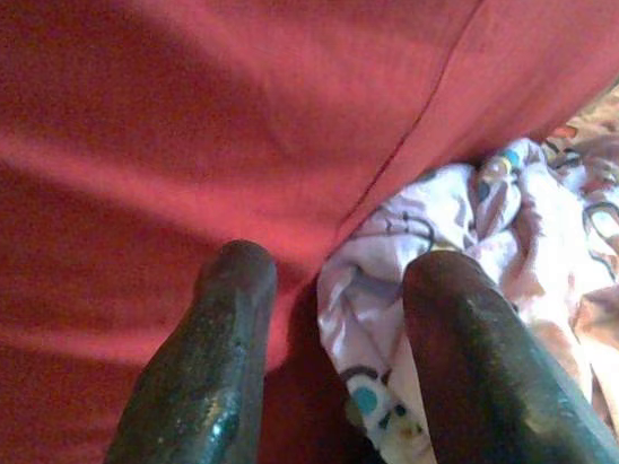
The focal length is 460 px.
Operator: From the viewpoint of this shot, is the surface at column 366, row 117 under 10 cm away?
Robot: No
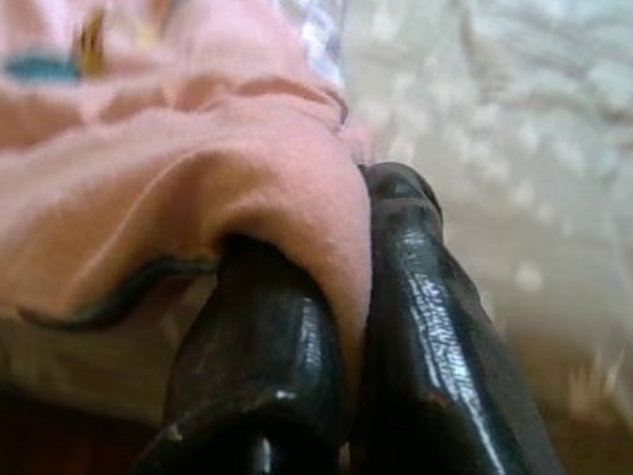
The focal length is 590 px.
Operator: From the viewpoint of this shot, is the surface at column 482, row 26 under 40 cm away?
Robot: No
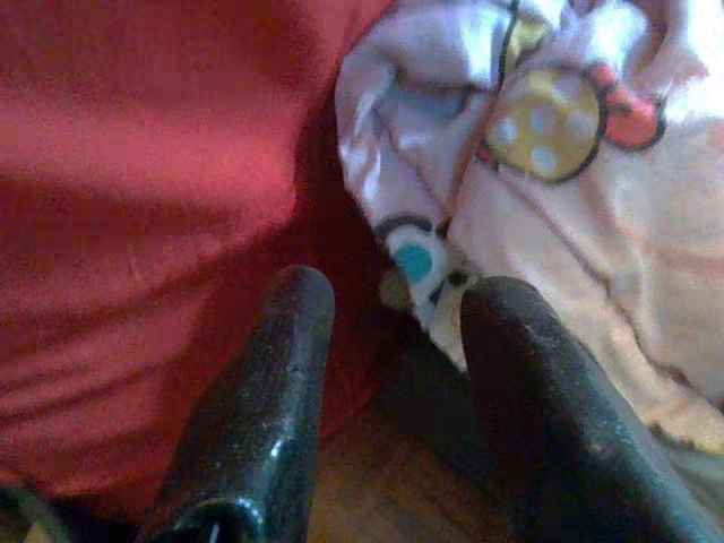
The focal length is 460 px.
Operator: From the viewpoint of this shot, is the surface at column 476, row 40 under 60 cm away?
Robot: Yes
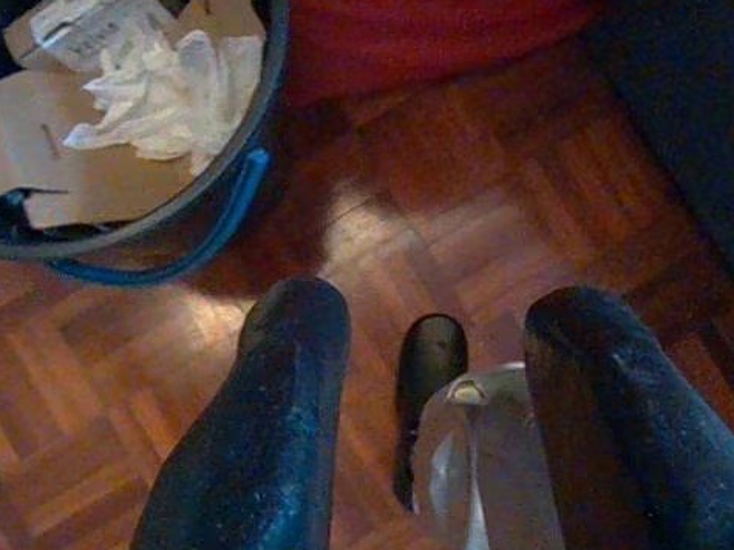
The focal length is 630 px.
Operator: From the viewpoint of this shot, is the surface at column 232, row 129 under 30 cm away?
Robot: No
